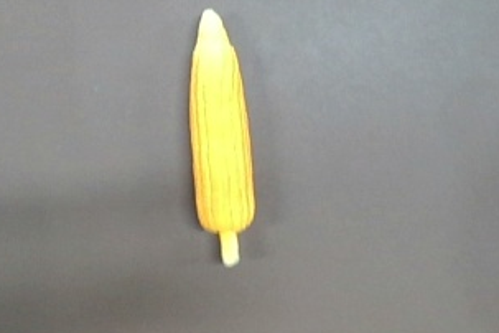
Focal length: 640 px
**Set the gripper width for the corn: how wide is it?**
For the corn, the width is 48 mm.

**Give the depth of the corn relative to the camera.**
The depth of the corn is 513 mm.

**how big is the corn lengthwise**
In the real world, the longest dimension of the corn is about 215 mm.

